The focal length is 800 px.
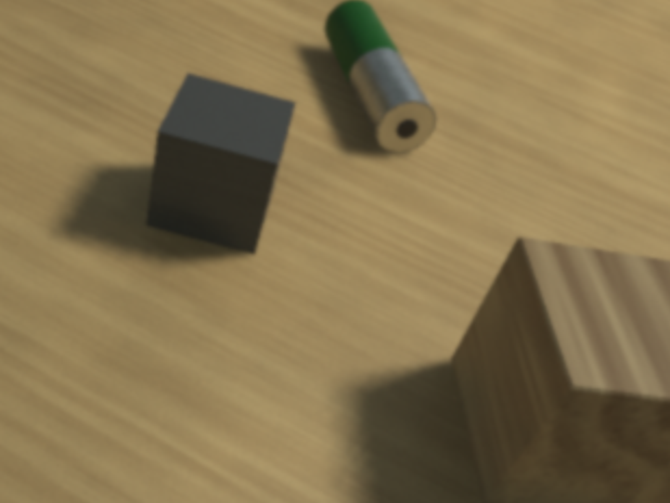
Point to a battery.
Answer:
(380, 76)

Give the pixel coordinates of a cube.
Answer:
(601, 384)

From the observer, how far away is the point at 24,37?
0.27m

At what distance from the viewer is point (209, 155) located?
0.662ft

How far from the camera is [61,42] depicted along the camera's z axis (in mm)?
278

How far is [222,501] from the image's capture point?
162 millimetres

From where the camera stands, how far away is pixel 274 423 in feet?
0.59

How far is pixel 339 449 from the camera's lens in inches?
7.06

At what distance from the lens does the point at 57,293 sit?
0.19 meters
